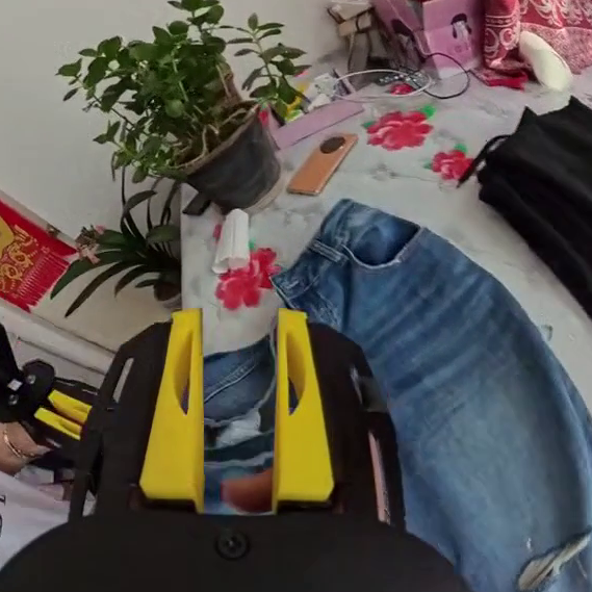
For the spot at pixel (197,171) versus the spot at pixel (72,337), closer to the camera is the spot at pixel (197,171).
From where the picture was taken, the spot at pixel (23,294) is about 1.474 metres away.
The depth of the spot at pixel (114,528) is 0.036 metres.
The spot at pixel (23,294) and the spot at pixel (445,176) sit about 2.415 metres from each other.
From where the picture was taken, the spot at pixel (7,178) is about 0.855 metres away.
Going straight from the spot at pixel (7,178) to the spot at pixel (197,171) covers 1.206 metres.
